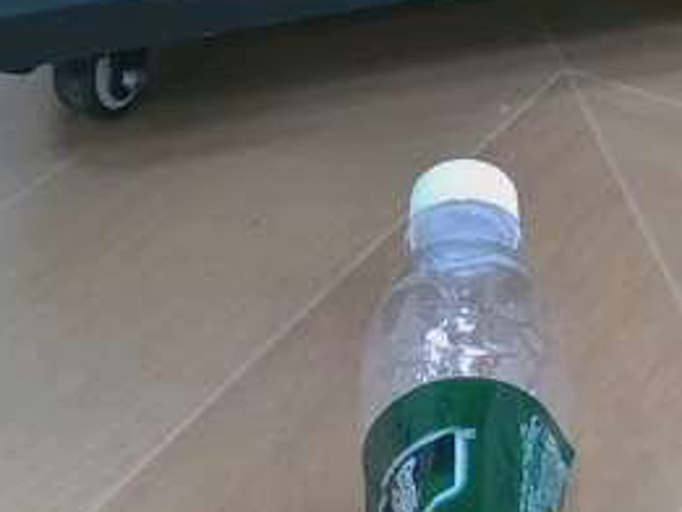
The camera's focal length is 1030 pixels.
In the depth comparison of pixel (254, 400) and pixel (631, 144), the closer one is pixel (254, 400).
Along the camera's viewing axis, pixel (291, 309) is thirty-five centimetres out.
A string stretched from pixel (631, 66) to pixel (291, 309) would measure nineteen centimetres.
